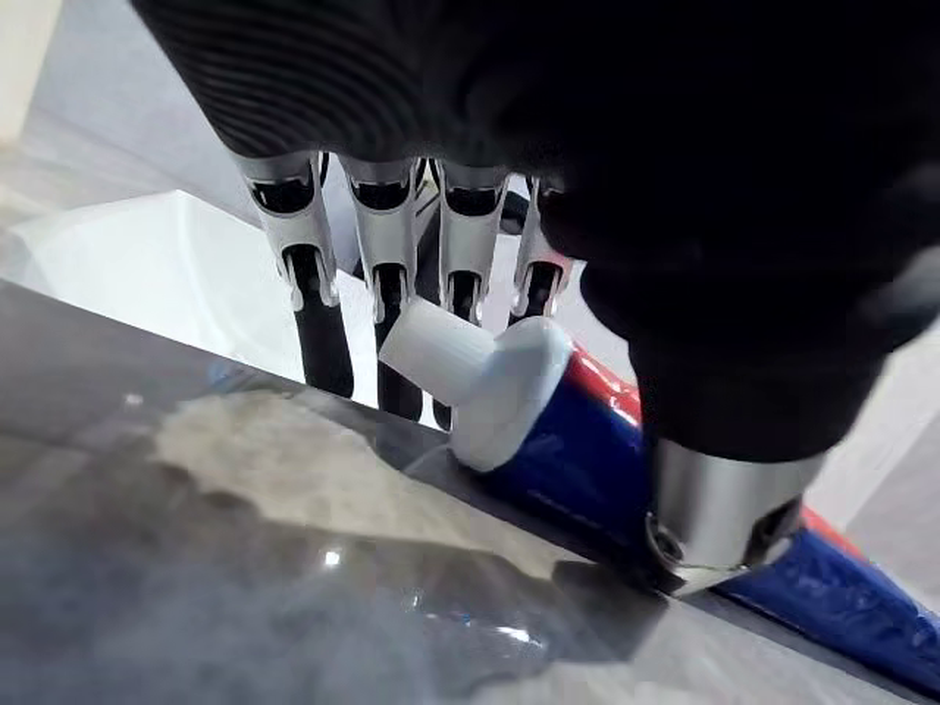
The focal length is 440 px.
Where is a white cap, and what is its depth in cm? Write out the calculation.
Pixel: (438, 351)
Endpoints: (418, 386), (455, 316)
Size in pixels = √((455 - 418)² + (386 - 316)²) = 79 px
Physical size ≈ 1.9 cm
Depth = focal length · physical size / size in pixels = 440 · 1.9 / 79 = 10.6 cm
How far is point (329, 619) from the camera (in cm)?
5.2
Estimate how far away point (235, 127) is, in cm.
7.0
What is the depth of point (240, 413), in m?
0.078
